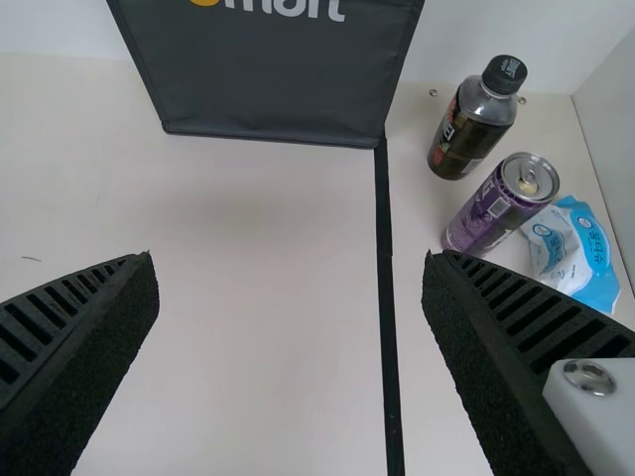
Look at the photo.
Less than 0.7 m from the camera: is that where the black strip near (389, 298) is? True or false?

true

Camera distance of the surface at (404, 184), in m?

The surface at (404, 184) appears at a camera distance of 0.522 m.

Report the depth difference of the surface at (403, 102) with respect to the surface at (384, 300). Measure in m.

The surface at (403, 102) is more remote from the camera than the surface at (384, 300) by 0.136 m.

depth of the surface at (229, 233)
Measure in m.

The range from the camera to the surface at (229, 233) is 0.473 m.

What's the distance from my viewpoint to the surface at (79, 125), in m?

The z-distance from the camera to the surface at (79, 125) is 0.525 m.

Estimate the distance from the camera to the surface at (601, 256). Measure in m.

The surface at (601, 256) lies at roughly 0.422 m from the camera.

